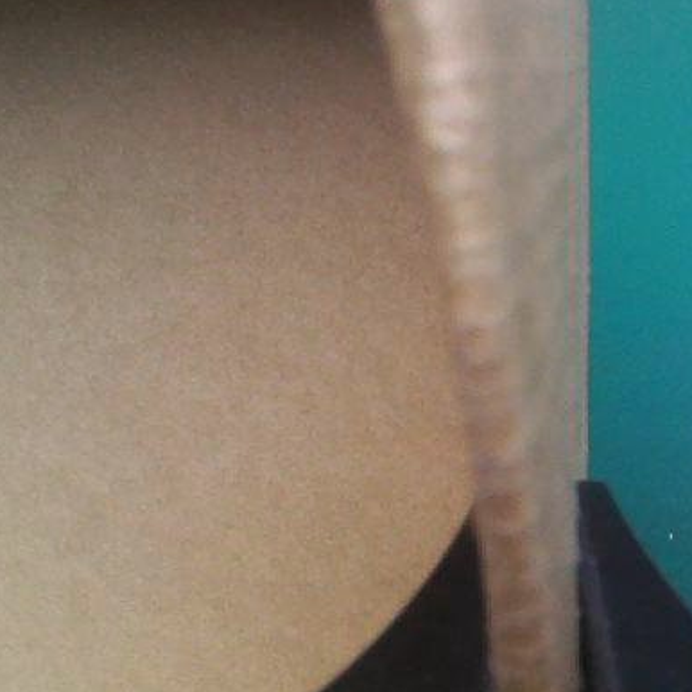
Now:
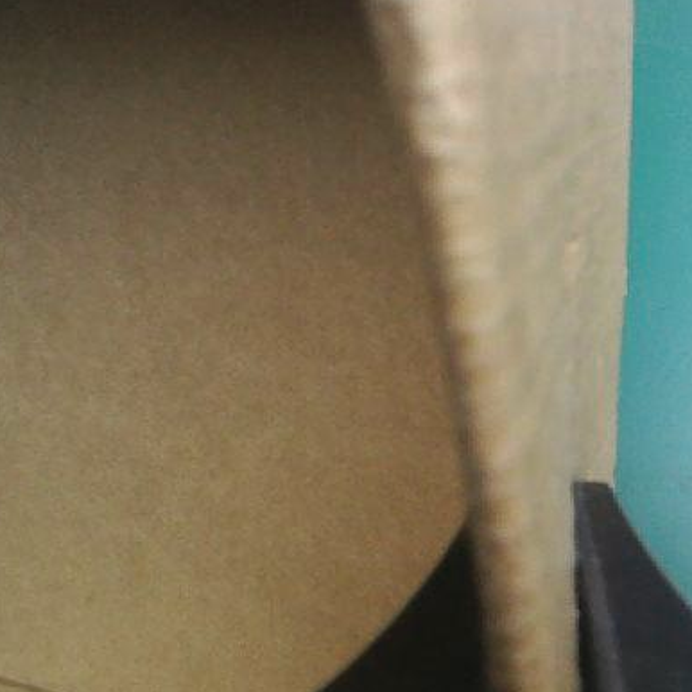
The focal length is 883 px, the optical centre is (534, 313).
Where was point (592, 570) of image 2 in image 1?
on the gripper
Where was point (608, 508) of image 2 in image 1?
on the gripper
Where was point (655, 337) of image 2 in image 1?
out of view
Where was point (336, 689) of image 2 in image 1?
on the gripper
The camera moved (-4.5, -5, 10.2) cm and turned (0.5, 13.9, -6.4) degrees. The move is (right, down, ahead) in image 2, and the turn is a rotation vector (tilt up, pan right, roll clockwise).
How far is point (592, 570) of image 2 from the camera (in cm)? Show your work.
In image 1: it moves with the camera, so can't triangulate
Depth ≈ 9.4 cm
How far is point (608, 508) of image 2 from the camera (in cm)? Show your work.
In image 1: it moves with the camera, so can't triangulate
Depth ≈ 10.9 cm
